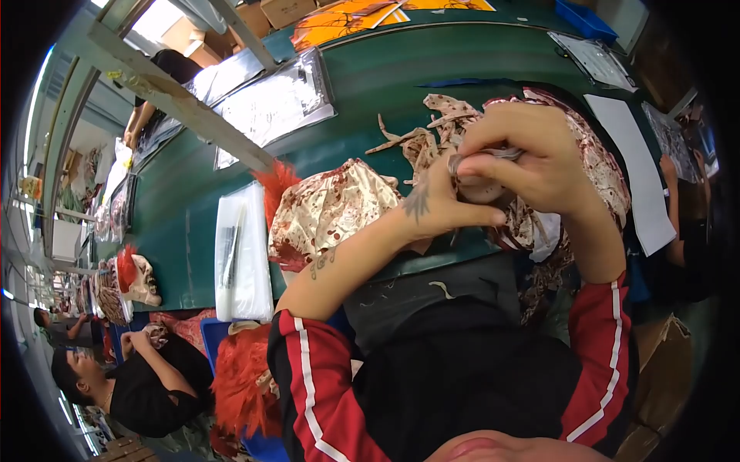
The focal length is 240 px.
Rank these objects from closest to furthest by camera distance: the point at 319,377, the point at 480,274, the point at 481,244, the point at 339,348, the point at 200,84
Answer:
the point at 319,377
the point at 339,348
the point at 481,244
the point at 480,274
the point at 200,84

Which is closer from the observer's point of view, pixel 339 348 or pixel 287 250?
pixel 339 348

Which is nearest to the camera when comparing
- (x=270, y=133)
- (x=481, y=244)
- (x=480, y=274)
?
(x=481, y=244)

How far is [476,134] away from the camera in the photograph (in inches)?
5.15

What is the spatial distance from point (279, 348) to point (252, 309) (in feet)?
0.853

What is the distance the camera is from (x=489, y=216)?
8.19 inches

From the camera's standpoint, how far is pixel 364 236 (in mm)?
286

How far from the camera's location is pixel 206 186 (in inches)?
24.15

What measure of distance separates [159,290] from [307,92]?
836mm

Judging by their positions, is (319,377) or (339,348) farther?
(339,348)

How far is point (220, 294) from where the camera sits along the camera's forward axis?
0.520 m

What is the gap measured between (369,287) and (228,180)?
19.59 inches

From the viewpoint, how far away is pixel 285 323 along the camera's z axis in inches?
11.86

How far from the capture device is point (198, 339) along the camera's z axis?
72.0cm

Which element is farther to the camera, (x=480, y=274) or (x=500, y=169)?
(x=480, y=274)

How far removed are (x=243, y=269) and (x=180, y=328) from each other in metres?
0.665

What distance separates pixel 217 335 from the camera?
619mm

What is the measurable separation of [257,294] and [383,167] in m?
0.403

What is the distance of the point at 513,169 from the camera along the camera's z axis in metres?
0.137

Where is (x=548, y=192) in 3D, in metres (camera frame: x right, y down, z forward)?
(0.132, -0.032, 0.129)

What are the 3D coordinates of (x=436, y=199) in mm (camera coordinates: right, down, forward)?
(72, -37, 226)

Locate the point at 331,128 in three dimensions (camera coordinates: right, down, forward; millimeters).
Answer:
(-80, -271, 548)

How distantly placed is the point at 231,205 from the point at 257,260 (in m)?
0.169
